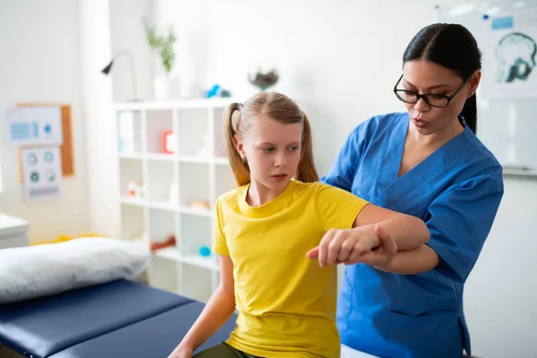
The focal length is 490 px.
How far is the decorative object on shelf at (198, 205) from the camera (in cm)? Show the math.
Edge pixels: (189, 204), (210, 205)
Actual size ≈ 12.5 cm
Size in the image = √((210 - 189)² + (205 - 204)²) = 21 px
Distance from the camera = focal length × actual size / size in the image = 490 × 12.5 / 21 = 291.7 cm
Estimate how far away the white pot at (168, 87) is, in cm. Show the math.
Edge pixels: (153, 87), (180, 87)
Actual size ≈ 17.1 cm
Size in the image = 180 - 153 = 27 px
Distance from the camera = focal length × actual size / size in the image = 490 × 17.1 / 27 = 310.3 cm
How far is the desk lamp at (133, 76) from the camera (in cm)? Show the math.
Edge pixels: (104, 65), (139, 100)
Actual size ≈ 35.0 cm
Size in the image = √((139 - 104)² + (100 - 65)²) = 49 px
Distance from the camera = focal length × actual size / size in the image = 490 × 35.0 / 49 = 350.0 cm
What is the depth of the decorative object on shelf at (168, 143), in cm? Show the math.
Edge pixels: (167, 130), (168, 153)
Actual size ≈ 15.3 cm
Size in the image = √((168 - 167)² + (153 - 130)²) = 23 px
Distance from the camera = focal length × actual size / size in the image = 490 × 15.3 / 23 = 326.0 cm
